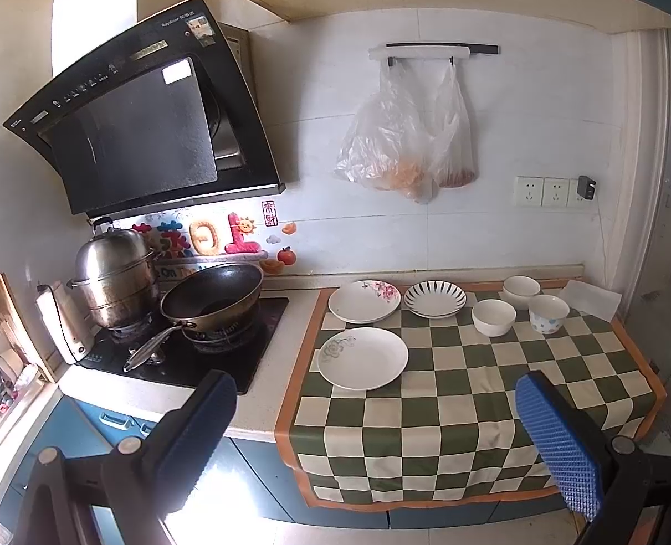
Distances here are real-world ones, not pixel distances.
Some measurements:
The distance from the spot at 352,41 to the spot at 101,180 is 77.8 cm.
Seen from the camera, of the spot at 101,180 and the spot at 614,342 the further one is the spot at 101,180.
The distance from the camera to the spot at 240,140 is 78.0 cm.
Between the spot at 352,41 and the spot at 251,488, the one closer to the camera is the spot at 352,41.
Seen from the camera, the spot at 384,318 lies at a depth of 90.2 cm.
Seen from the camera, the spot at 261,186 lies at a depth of 86.6 cm.
